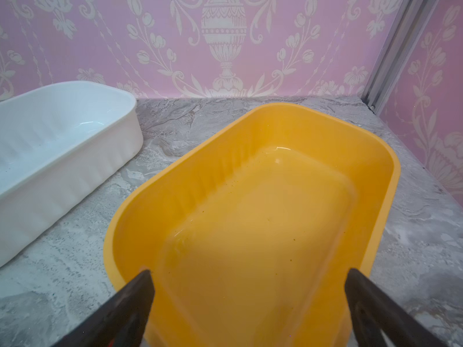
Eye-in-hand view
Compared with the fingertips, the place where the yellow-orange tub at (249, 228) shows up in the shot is higher.
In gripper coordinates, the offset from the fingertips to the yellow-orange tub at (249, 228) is 0.3 cm to the right, 5.2 cm down and 9.1 cm forward.
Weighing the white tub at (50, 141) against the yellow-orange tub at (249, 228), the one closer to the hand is the yellow-orange tub.
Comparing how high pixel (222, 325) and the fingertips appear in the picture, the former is lower.
